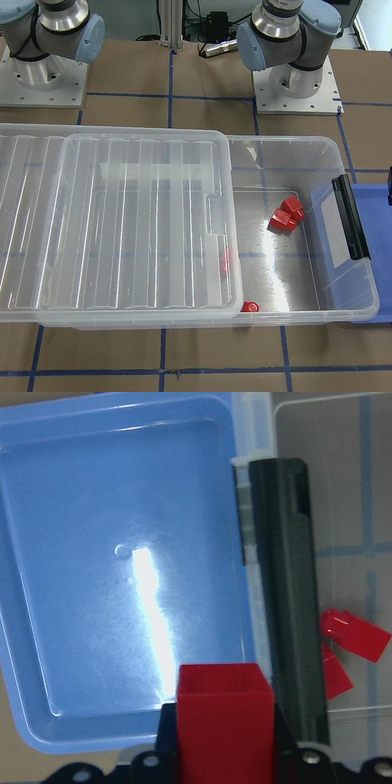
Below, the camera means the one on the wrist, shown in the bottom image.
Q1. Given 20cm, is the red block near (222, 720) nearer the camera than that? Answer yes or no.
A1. yes

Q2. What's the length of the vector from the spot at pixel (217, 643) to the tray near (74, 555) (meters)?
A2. 0.167m

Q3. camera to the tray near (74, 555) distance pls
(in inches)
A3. 14.6in

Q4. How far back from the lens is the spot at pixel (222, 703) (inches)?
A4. 4.9in

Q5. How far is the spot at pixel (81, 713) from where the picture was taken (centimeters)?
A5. 40.4cm

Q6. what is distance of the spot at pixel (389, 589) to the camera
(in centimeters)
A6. 37.1cm

